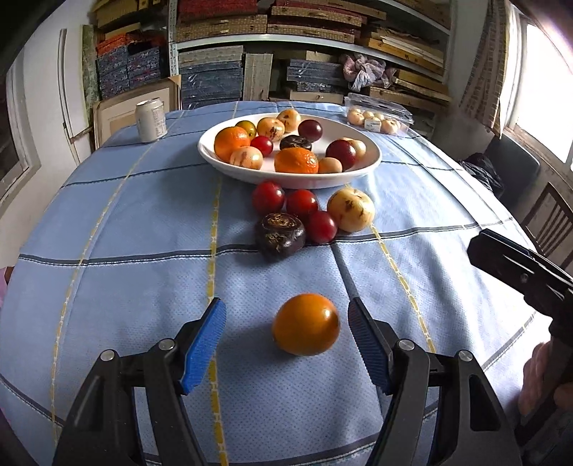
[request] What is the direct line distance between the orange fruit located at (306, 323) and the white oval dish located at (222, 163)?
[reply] 7.0 inches
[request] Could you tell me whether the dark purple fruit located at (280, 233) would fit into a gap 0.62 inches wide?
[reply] no
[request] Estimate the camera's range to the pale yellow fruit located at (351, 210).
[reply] 7.1 inches
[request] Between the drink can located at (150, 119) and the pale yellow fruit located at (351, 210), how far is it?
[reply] 16.4 inches
